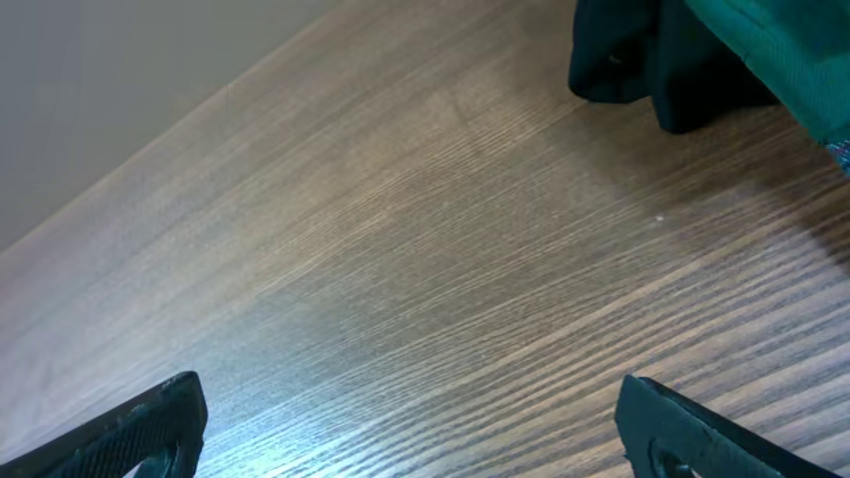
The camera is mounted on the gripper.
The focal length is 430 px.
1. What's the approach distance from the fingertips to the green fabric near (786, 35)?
9 centimeters ahead.
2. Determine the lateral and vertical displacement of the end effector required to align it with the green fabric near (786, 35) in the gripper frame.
The sideways and vertical offset from the gripper's axis to the green fabric near (786, 35) is 12 centimeters right and 7 centimeters up.
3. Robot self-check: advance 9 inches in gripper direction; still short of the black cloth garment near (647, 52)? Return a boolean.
False
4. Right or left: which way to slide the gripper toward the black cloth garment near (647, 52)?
Right, I think.
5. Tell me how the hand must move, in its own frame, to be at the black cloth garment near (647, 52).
It's 12 centimeters right, 7 centimeters up and 17 centimeters forward.
